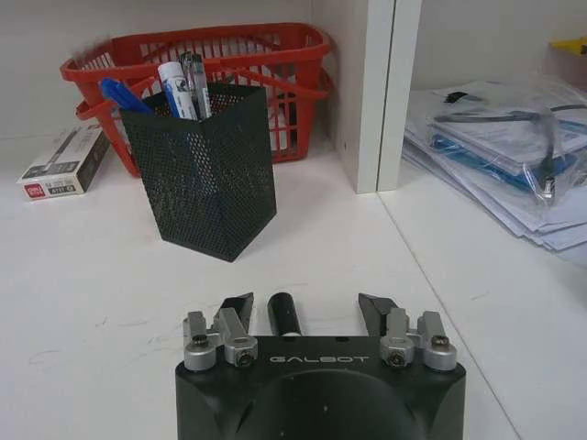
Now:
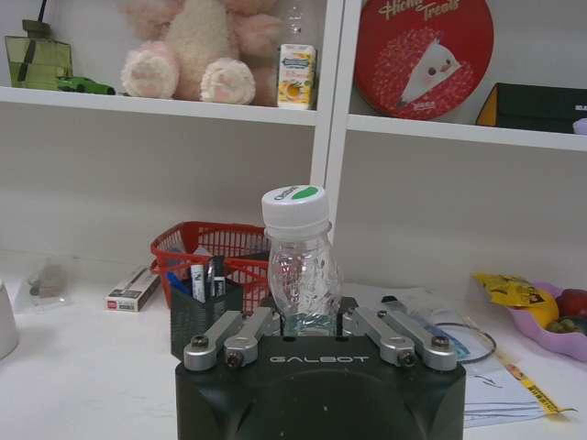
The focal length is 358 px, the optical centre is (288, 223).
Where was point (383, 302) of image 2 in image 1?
[449, 102]
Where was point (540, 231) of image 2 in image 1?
out of view
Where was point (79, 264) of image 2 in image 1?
out of view
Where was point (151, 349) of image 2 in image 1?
[127, 241]
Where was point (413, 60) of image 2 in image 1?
out of view
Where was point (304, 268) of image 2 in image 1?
out of view
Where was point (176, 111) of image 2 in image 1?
out of view
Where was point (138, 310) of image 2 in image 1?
[84, 190]
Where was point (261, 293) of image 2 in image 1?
[284, 112]
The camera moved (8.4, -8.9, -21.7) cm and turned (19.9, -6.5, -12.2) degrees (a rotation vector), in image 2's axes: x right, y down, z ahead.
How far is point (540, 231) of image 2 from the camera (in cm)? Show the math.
In image 1: out of view, so can't triangulate
Depth ≈ 67.0 cm
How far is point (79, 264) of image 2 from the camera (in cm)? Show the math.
In image 1: out of view, so can't triangulate
Depth ≈ 73.4 cm
